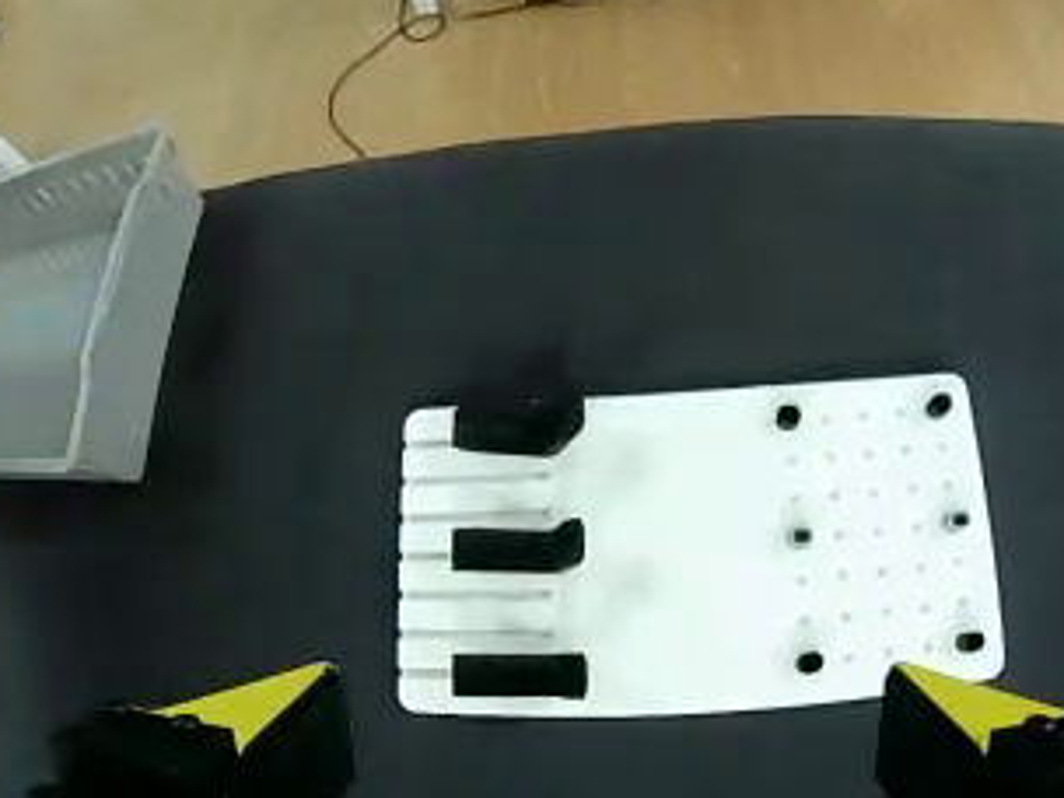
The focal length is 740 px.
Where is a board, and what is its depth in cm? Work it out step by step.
Pixel: (890, 600)
Opposite edges: (681, 393), (703, 714)
Apparent span = √((703 - 681)² + (714 - 393)²) = 322 px
Physical span ≈ 15.8 cm
Distance = focal length × physical span / apparent span = 740 × 15.8 / 322 = 36.3 cm
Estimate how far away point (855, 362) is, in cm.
38.0
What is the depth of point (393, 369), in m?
0.404
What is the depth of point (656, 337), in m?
0.395
